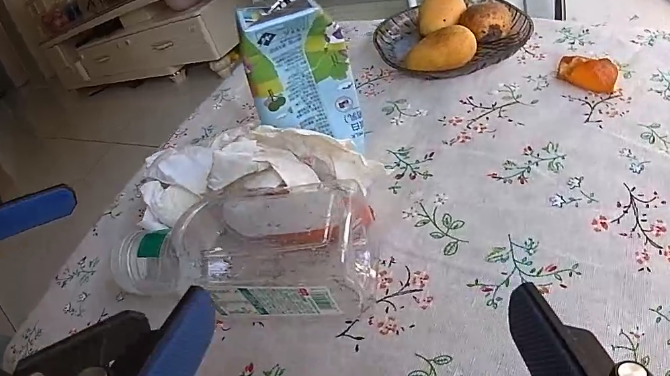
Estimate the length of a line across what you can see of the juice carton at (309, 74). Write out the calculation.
Physical span ≈ 6.1 cm
Edge pixels: (251, 90), (350, 63)
Apparent span = √((350 - 251)² + (90 - 63)²) = 103 px
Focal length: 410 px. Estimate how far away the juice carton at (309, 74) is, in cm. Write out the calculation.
Distance from the camera = focal length × physical span / apparent span = 410 × 6.1 / 103 = 24.3 cm
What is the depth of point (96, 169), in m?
1.36
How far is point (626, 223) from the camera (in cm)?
19.4
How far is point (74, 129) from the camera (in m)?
1.76
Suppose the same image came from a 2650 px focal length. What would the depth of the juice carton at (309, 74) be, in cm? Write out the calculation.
Distance from the camera = focal length × physical span / apparent span = 2650 × 6.1 / 103 = 156.9 cm
